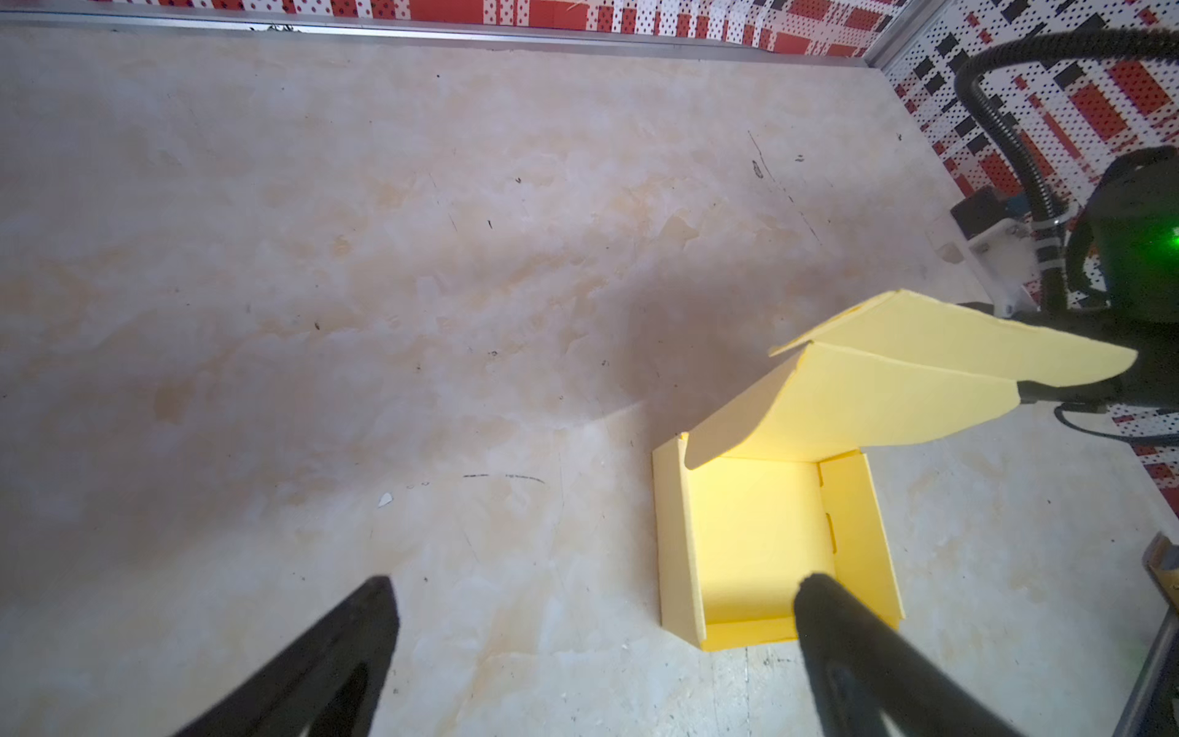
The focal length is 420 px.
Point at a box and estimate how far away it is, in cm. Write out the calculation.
Pixel: (910, 366)
Endpoints: (685, 639), (978, 312)
Size in the image = √((978 - 685)² + (639 - 312)²) = 439 px
True size ≈ 19.7 cm
Distance = focal length · true size / size in the image = 420 · 19.7 / 439 = 18.8 cm
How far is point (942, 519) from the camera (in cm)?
36.1
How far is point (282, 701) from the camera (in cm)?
6.3
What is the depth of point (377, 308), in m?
0.257
